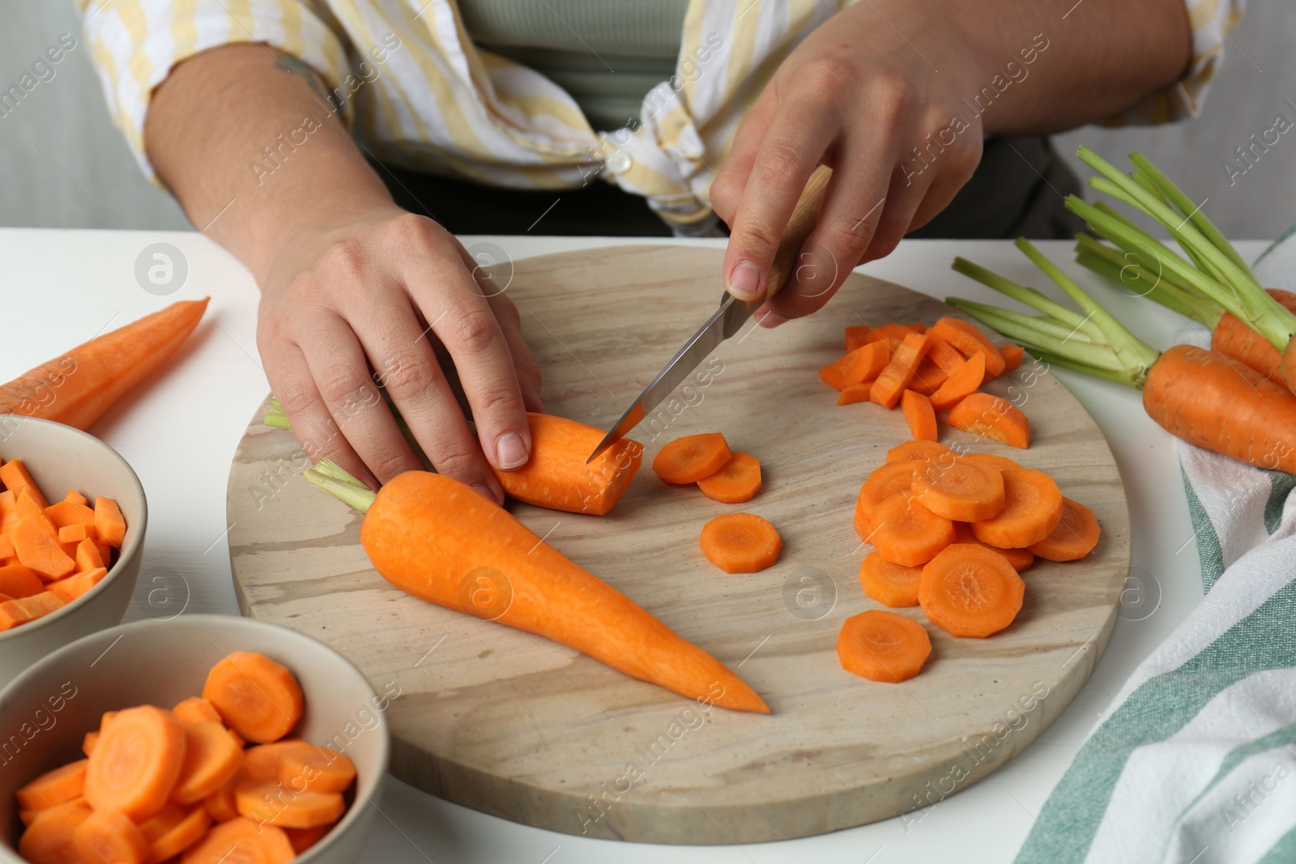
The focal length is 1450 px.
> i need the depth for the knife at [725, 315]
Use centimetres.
about 52 centimetres
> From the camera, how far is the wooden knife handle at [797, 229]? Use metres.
about 0.55 metres
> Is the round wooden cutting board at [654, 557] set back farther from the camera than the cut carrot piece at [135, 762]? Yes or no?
yes
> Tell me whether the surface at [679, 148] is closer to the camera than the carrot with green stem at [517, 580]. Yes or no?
no
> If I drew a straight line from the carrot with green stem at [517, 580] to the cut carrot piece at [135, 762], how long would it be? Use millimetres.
about 141 millimetres
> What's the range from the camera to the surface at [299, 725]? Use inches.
about 16 inches
